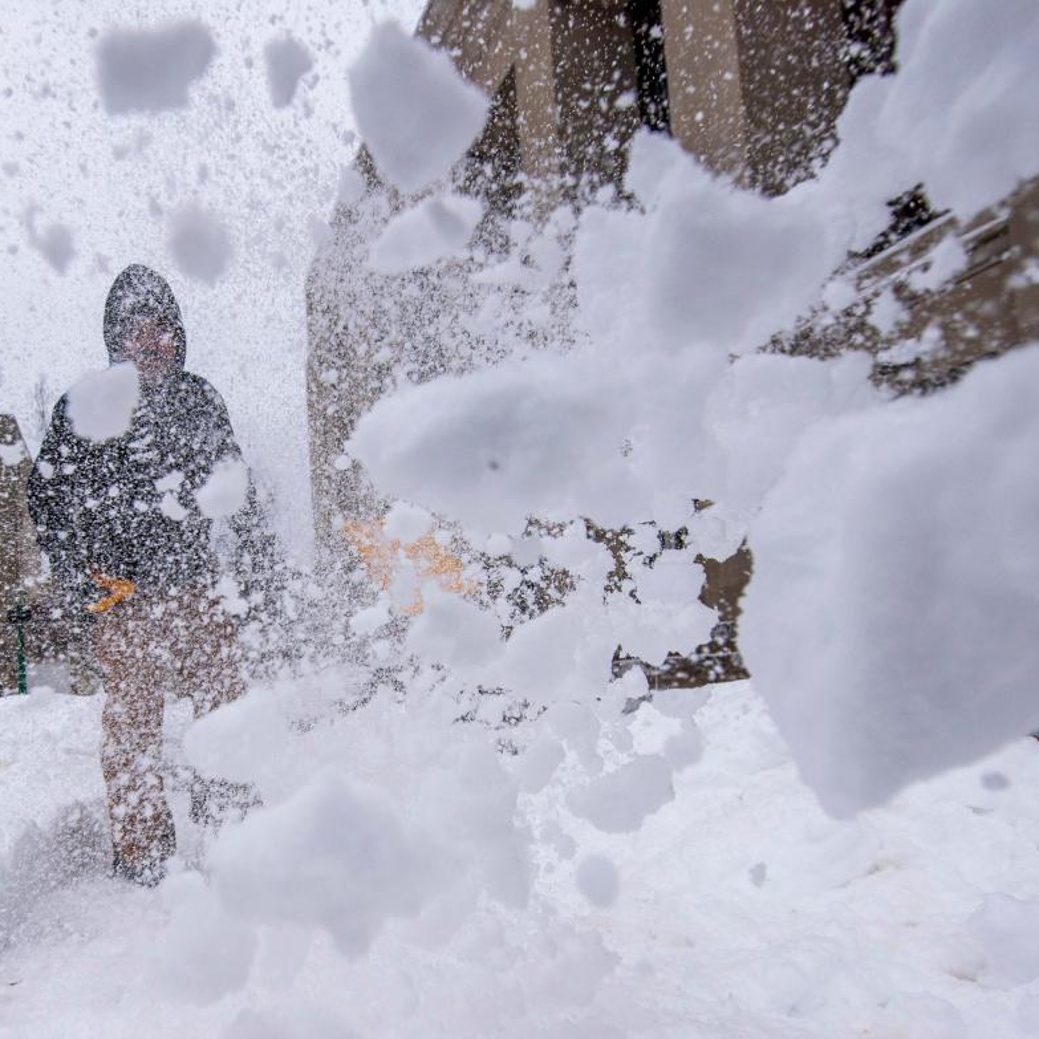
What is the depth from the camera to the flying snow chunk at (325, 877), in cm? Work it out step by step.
Opposite edges: (234, 915), (387, 801)
True size parallel to the image plane ≈ 24.3 cm
Size in the image = √((387 − 234)² + (915 − 801)²) = 191 px
Focal length ≈ 880 px
Distance = focal length × true size / size in the image = 880 × 24.3 / 191 = 112.0 cm
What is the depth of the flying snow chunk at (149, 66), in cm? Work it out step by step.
Opposite edges: (95, 54), (216, 54)
True size parallel to the image plane ≈ 27.2 cm
Size in the image = 216 − 95 = 121 px
Distance = focal length × true size / size in the image = 880 × 27.2 / 121 = 197.8 cm
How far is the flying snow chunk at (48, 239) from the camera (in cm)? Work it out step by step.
Opposite edges: (24, 211), (72, 260)
True size parallel to the image plane ≈ 17.8 cm
Size in the image = √((72 − 24)² + (260 − 211)²) = 69 px
Distance = focal length × true size / size in the image = 880 × 17.8 / 69 = 227.0 cm
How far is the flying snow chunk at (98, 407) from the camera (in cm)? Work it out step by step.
Opposite edges: (102, 368), (102, 441)
True size parallel to the image plane ≈ 17.5 cm
Size in the image = 441 − 368 = 73 px
Distance = focal length × true size / size in the image = 880 × 17.5 / 73 = 211.0 cm
